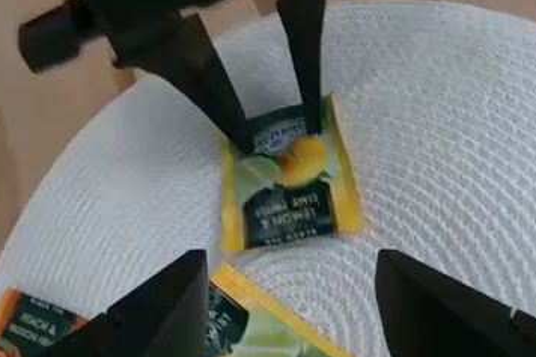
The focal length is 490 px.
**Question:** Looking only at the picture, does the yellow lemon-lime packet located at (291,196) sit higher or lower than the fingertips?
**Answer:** higher

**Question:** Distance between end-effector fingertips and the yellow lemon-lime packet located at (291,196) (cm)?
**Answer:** 12.0 centimeters

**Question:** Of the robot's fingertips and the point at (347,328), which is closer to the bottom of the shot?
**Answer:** the point at (347,328)

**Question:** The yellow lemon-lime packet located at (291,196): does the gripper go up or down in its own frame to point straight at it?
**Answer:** down

